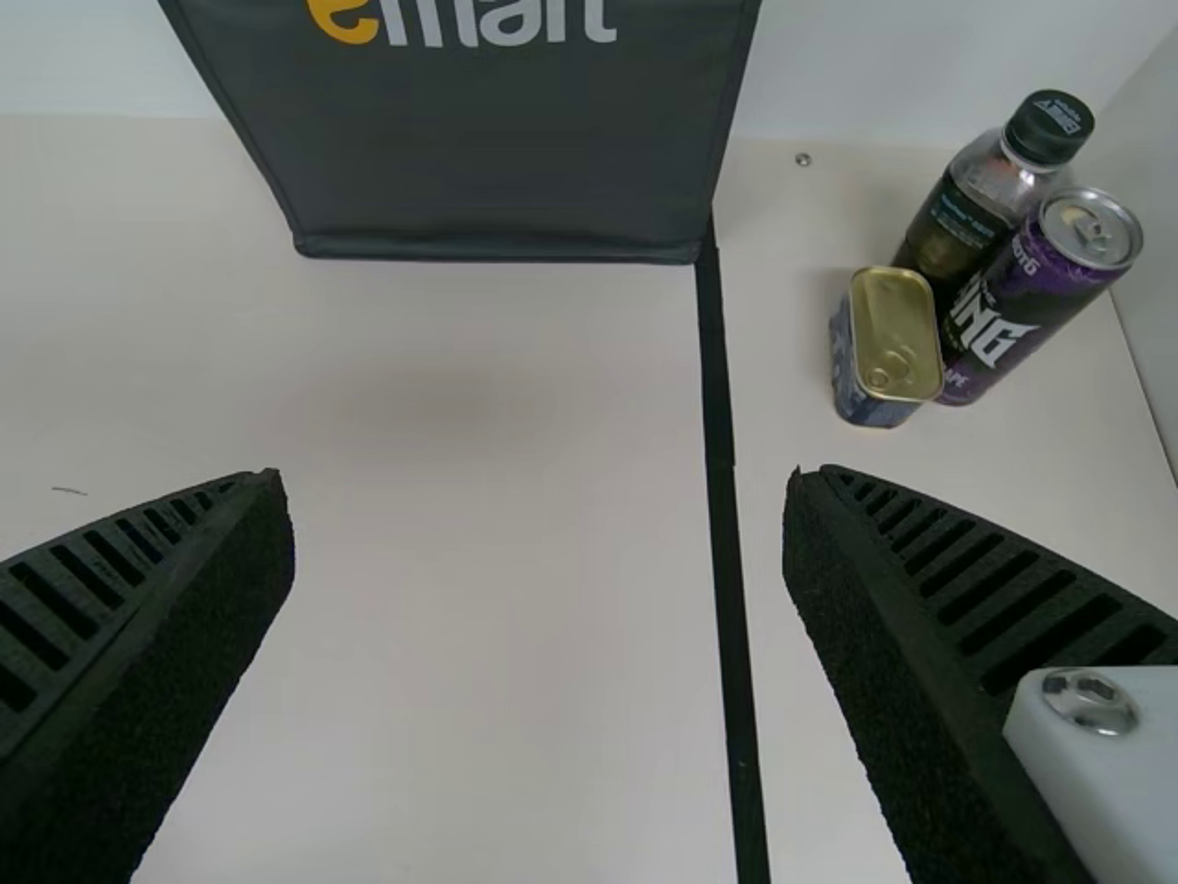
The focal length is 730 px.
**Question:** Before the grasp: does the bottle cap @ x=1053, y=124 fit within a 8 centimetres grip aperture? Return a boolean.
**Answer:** true

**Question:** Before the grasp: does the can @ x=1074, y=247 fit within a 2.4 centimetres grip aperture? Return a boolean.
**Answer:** false

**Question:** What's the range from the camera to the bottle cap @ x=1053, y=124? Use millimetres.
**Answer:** about 384 millimetres

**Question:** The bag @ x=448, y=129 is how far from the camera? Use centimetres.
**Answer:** about 41.5 centimetres

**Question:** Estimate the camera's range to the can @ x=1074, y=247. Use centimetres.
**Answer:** about 36.7 centimetres

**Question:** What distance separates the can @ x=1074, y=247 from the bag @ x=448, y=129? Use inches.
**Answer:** about 13.5 inches

